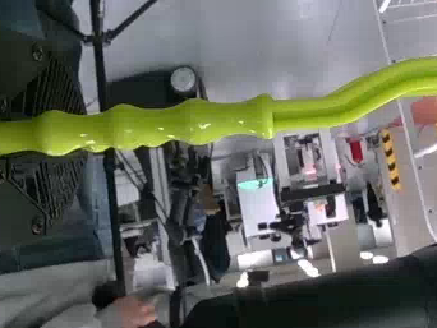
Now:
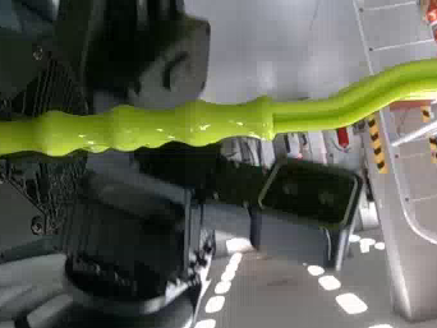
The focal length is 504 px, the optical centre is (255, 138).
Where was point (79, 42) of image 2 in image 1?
moved
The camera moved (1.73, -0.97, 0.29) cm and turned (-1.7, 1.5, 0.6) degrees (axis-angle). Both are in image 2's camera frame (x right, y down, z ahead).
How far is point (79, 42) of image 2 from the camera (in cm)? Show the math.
Same point in image 1: it moved, so can't triangulate
Estimated depth ≈ 20.2 cm
